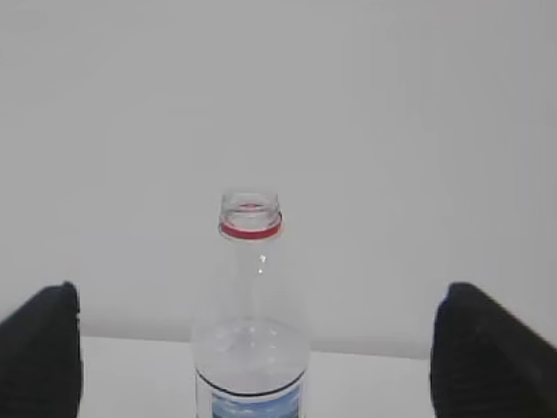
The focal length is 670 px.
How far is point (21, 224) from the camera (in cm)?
57.1
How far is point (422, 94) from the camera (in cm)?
48.2
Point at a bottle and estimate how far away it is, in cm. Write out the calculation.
Pixel: (250, 348)
Endpoints: (194, 358), (308, 358)
Span in pixels = 308 - 194 = 114 px
Actual span ~ 6.0 cm
Distance = focal length * actual span / span in pixels = 670 * 6.0 / 114 = 35.3 cm
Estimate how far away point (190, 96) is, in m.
0.50
